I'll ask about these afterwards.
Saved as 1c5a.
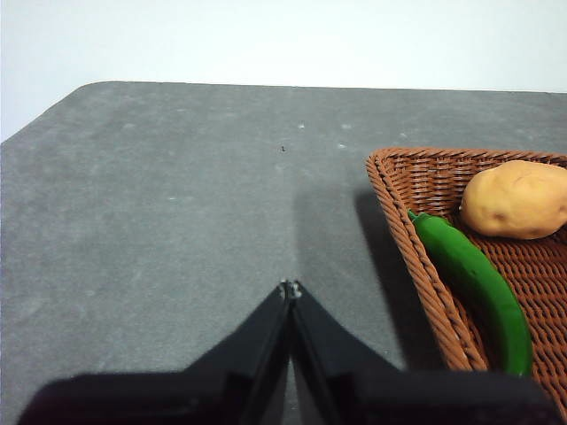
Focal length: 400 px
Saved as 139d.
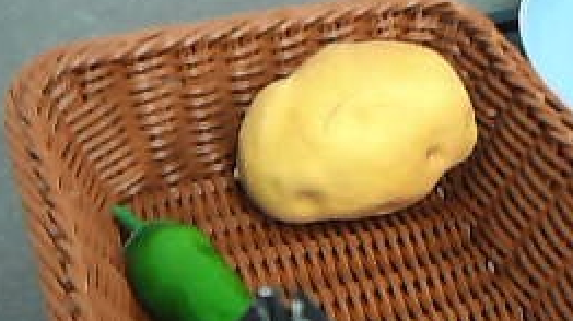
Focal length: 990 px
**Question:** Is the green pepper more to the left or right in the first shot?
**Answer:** right

